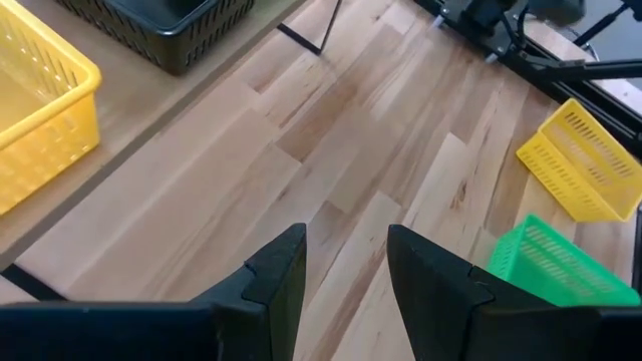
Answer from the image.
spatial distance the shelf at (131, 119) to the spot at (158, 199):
14.8cm
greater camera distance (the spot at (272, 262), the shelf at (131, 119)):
the shelf at (131, 119)
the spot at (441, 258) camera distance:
7.8cm
